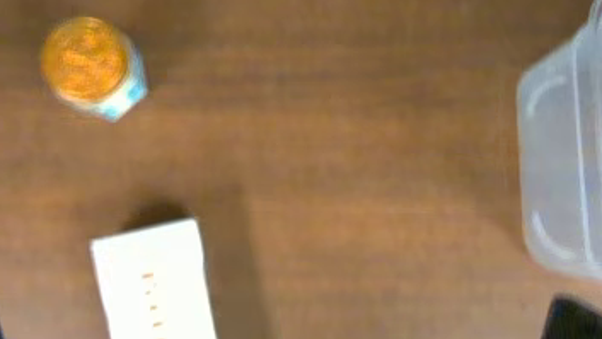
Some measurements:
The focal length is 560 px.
Operator: How far does the point at x=312, y=53 lie from the point of view of this shot? (Unit: inches) Number only.
Robot: 12.2
Operator: I'm trying to figure out if the point at x=149, y=203 or the point at x=116, y=63 is closer to the camera. Which?
Robot: point at x=116, y=63
Operator: Let me check the distance from the point at x=312, y=53 to the point at x=369, y=321. (Unit: inches) Number only.
Robot: 5.9
Operator: Estimate, in the real 3D scene, the distance from the point at x=149, y=203 to the point at x=116, y=63. (Unit: inches) Number only.
Robot: 3.2
Operator: Need depth of the point at x=104, y=132 from the camera. (Unit: inches) Number only.
Robot: 11.7
Operator: What distance separates the point at x=369, y=321 from the camera? (Unit: inches) Number only.
Robot: 11.8
Operator: camera to the point at x=147, y=288 distance pls
(Unit: inches) Number only.
Robot: 10.3
Operator: does the camera sit more than 4.7 in from the point at x=0, y=167
Robot: yes
